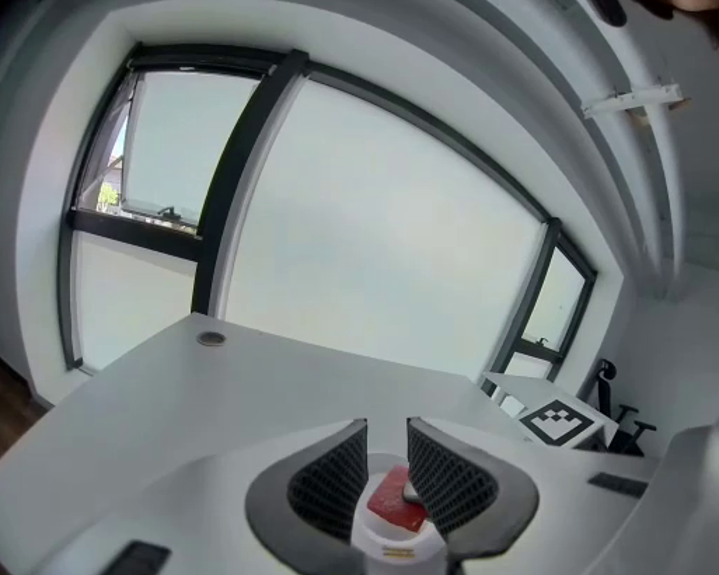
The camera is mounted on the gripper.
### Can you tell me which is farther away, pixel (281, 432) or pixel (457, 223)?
pixel (457, 223)

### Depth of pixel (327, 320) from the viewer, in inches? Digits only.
35.8

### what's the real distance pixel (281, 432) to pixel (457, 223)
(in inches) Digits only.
40.9

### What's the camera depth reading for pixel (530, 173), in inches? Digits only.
31.3

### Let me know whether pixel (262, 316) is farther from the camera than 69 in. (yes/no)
No.

